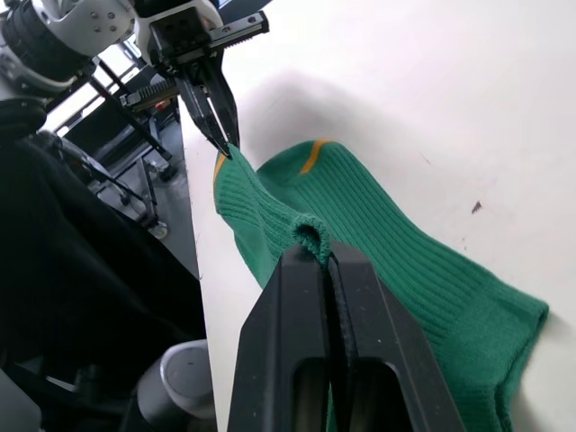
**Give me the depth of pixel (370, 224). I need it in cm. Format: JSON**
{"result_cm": 18.8}

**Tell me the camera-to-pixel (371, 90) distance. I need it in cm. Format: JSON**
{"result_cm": 27.1}

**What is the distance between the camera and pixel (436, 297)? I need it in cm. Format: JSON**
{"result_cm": 14.2}

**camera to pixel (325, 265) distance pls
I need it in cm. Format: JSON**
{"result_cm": 7.9}

